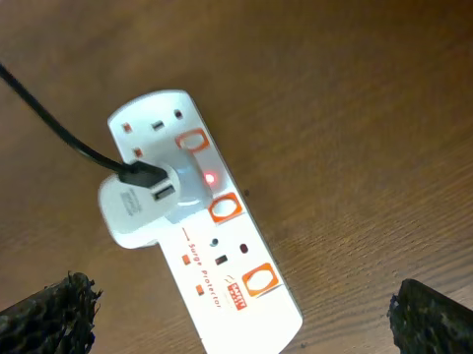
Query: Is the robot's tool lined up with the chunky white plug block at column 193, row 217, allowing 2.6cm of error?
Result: no
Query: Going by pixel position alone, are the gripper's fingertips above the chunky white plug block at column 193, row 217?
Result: no
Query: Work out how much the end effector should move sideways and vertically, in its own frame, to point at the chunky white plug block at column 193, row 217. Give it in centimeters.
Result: 3.7cm left, 4.6cm down
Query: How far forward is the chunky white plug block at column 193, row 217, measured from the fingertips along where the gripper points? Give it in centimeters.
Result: about 11.6cm
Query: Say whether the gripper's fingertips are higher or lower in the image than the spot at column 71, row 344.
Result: higher
